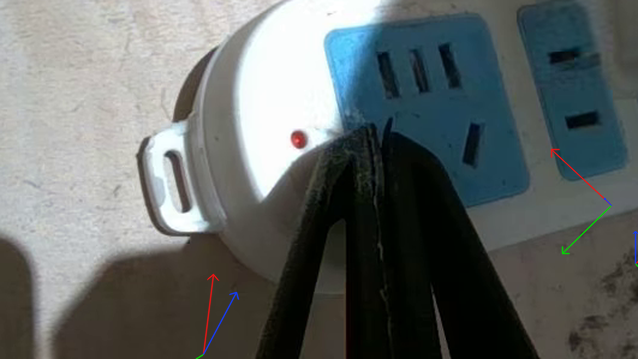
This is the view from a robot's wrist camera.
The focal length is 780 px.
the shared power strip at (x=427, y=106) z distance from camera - 5 inches
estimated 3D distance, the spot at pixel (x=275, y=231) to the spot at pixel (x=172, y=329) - 1 inch
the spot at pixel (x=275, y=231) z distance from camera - 5 inches
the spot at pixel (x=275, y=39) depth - 5 inches
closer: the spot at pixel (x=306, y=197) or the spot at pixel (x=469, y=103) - the spot at pixel (x=306, y=197)
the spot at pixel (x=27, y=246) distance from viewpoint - 5 inches
